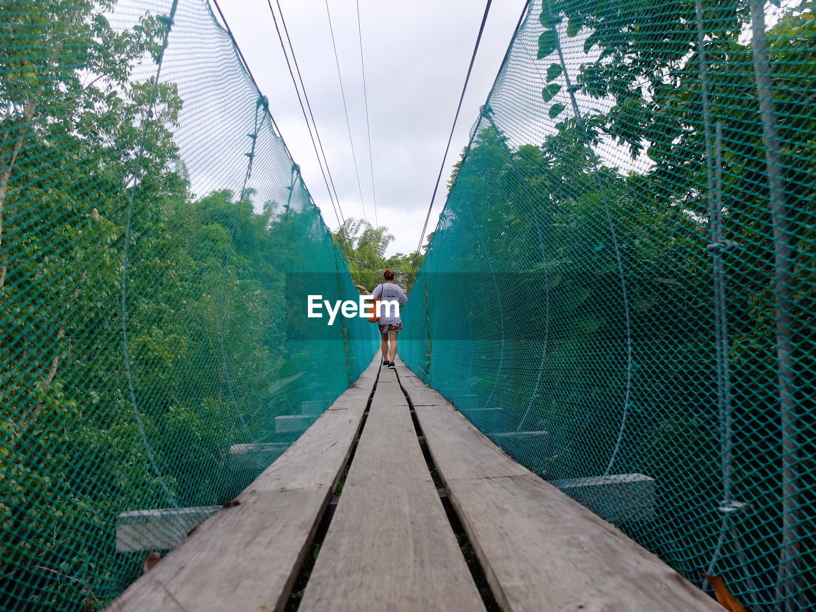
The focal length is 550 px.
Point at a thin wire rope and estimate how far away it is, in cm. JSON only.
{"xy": [230, 261], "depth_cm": 356.2}
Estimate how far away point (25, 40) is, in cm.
236.6
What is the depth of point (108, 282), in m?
2.650
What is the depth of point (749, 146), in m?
2.184
